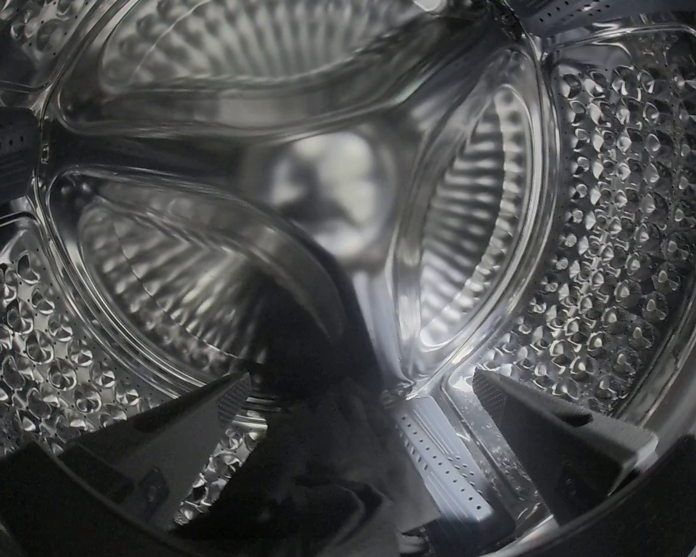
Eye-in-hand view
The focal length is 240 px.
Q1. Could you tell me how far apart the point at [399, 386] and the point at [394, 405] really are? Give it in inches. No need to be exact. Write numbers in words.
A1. one inch

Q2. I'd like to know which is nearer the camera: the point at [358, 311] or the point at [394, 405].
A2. the point at [358, 311]

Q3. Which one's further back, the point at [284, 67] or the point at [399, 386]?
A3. the point at [399, 386]

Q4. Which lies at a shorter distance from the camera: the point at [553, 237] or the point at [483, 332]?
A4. the point at [553, 237]

